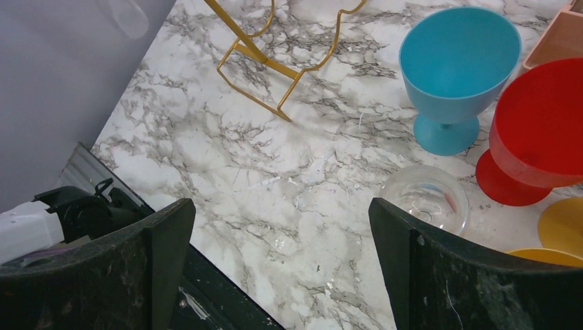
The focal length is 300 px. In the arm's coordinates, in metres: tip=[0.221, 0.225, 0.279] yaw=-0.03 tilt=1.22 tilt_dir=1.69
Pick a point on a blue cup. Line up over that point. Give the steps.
Blue cup: pixel (460, 47)
Going straight down, the gripper lands at: (373, 240)
Offset right in the picture: about 0.115 m
Offset up in the picture: about 0.156 m
Picture right, in the arm's axes = (cos(yaw), sin(yaw)) = (cos(-0.03), sin(-0.03)) = (1.000, -0.030)
Picture up, in the arm's axes = (-sin(yaw), cos(yaw)) = (0.030, 1.000)
Move = offset right * picture right + offset up * picture up = 0.115 * (1.000, -0.030) + 0.156 * (0.030, 1.000) = (0.120, 0.153) m
Goal = tip + move = (0.221, 0.225) + (0.120, 0.153) = (0.341, 0.378) m
Distance to move = sqrt(0.120^2 + 0.153^2) = 0.194 m
Already lined up (within 0.02 m)? 0.194 >= 0.02, so no
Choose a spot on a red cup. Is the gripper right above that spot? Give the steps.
Red cup: pixel (549, 108)
Going straight down, the gripper lands at: (373, 240)
Offset right in the picture: about 0.166 m
Offset up in the picture: about 0.084 m
Picture right, in the arm's axes = (cos(yaw), sin(yaw)) = (cos(-0.03), sin(-0.03)) = (1.000, -0.030)
Picture up, in the arm's axes = (-sin(yaw), cos(yaw)) = (0.030, 1.000)
Move = offset right * picture right + offset up * picture up = 0.166 * (1.000, -0.030) + 0.084 * (0.030, 1.000) = (0.169, 0.079) m
Goal = tip + move = (0.221, 0.225) + (0.169, 0.079) = (0.390, 0.304) m
Distance to move = sqrt(0.169^2 + 0.079^2) = 0.187 m
Lined up (within 0.02 m)? 0.187 >= 0.02, so no
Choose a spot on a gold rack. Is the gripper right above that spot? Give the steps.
Gold rack: pixel (249, 47)
Going straight down, the gripper lands at: (373, 240)
Offset right in the picture: about -0.134 m
Offset up in the picture: about 0.271 m
Picture right, in the arm's axes = (cos(yaw), sin(yaw)) = (cos(-0.03), sin(-0.03)) = (1.000, -0.030)
Picture up, in the arm's axes = (-sin(yaw), cos(yaw)) = (0.030, 1.000)
Move = offset right * picture right + offset up * picture up = -0.134 * (1.000, -0.030) + 0.271 * (0.030, 1.000) = (-0.126, 0.275) m
Goal = tip + move = (0.221, 0.225) + (-0.126, 0.275) = (0.095, 0.500) m
Distance to move = sqrt((-0.126)^2 + 0.275^2) = 0.302 m
Lined up (within 0.02 m)? 0.302 >= 0.02, so no
